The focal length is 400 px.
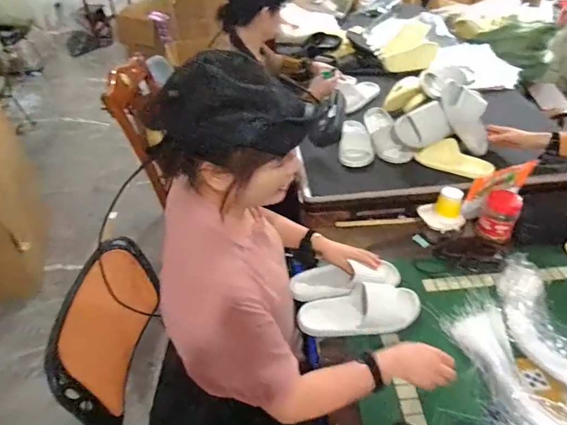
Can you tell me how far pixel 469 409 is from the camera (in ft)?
2.427

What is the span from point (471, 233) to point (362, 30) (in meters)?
1.138

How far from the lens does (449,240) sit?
41.95 inches

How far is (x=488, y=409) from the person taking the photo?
76.3 cm

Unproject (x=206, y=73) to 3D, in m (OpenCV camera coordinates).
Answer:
(-0.108, -0.196, 0.572)

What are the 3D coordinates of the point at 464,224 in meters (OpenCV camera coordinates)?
(0.480, 0.031, 1.054)

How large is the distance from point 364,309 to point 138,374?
939 millimetres

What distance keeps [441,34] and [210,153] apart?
1448 millimetres

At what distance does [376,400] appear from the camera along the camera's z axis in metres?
0.783

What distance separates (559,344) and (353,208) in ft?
1.927

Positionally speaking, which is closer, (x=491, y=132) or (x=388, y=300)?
(x=388, y=300)

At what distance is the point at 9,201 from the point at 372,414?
169.8 centimetres

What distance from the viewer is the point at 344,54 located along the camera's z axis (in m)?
1.706

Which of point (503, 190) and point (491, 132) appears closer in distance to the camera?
point (503, 190)

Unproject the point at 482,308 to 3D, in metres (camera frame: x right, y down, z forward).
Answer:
(0.459, 0.220, 0.916)

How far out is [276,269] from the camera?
0.803m

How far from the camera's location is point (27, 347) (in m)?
1.671

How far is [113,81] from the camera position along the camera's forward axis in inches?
54.84

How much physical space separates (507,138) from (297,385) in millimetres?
940

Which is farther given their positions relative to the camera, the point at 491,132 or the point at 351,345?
the point at 491,132

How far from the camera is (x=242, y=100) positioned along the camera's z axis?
0.579 m

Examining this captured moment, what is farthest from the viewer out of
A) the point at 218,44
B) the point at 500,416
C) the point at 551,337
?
the point at 218,44

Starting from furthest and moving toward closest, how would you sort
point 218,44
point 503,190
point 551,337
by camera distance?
point 218,44
point 503,190
point 551,337
